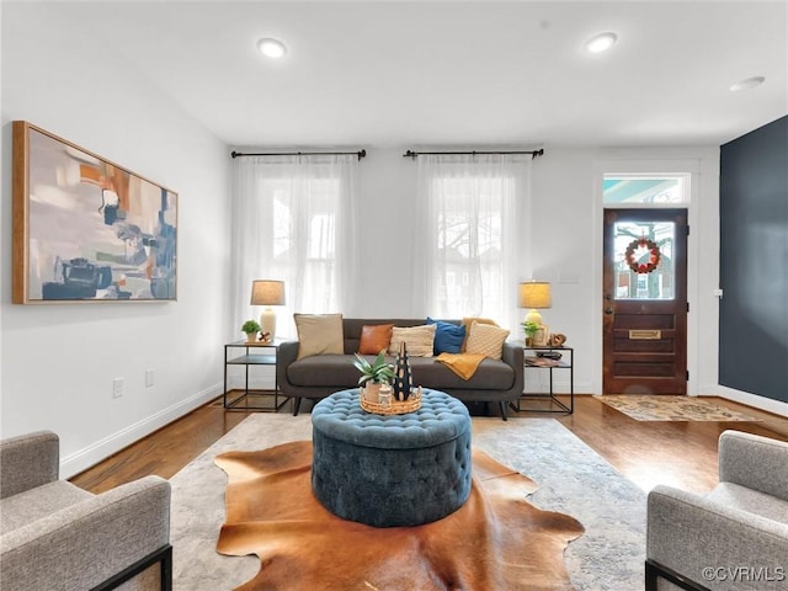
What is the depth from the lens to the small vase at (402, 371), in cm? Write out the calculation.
Opposite edges: (402, 342), (402, 401)
Physical size across the line of sight ≈ 33.4 cm
Apparent size = 401 - 342 = 59 px
Focal length ≈ 360 px
Distance from the camera = focal length · physical size / apparent size = 360 · 33.4 / 59 = 203.8 cm
